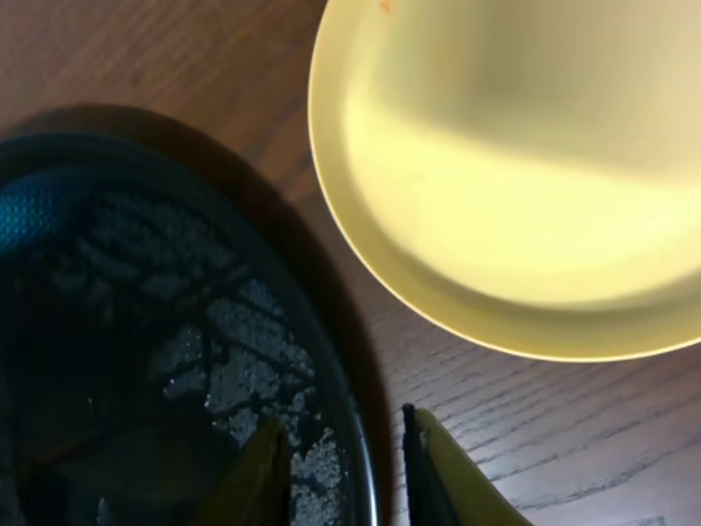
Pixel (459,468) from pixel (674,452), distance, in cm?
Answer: 17.2 cm
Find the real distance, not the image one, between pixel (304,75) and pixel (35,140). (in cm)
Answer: 15.2 cm
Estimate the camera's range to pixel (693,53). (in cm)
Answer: 18.5 cm
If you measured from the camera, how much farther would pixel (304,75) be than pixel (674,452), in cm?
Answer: 3.9 cm
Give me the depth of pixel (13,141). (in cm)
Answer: 27.2 cm
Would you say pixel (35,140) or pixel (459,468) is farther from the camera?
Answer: Pixel (35,140)
